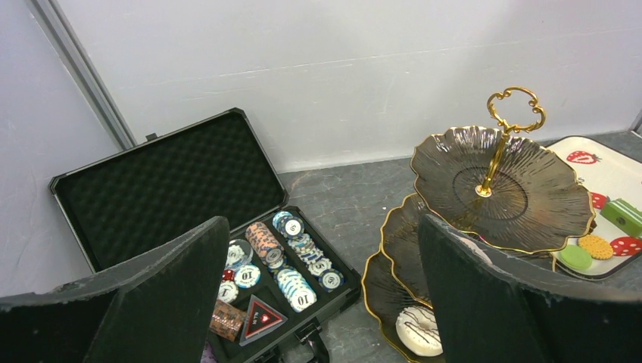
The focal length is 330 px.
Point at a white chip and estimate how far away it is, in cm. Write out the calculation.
Location: (248, 274)
Edge pixels: (235, 276), (260, 276)
Size in the image = 260 - 235 = 25 px
Actual size: about 3.9 cm
Depth = focal length * actual size / size in the image = 330 * 3.9 / 25 = 51.5 cm
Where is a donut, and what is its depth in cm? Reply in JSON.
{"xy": [418, 333], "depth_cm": 41.9}
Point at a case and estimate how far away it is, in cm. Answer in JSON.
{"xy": [197, 175], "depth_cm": 59.0}
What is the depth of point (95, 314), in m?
0.06
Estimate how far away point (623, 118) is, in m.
0.78
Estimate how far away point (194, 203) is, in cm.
58.1
